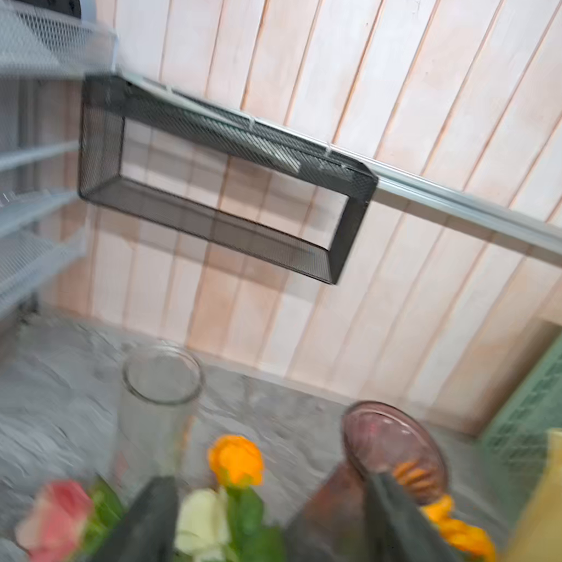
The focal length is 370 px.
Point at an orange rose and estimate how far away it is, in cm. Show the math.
Pixel: (237, 465)
Opposite edges: (209, 461), (263, 461)
Apparent size = 263 − 209 = 54 px
Real size ≈ 6.7 cm
Depth = focal length × real size ÷ apparent size = 370 × 6.7 ÷ 54 = 45.9 cm
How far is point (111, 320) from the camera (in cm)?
68.7
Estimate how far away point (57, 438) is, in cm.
45.0
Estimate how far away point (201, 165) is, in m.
0.56
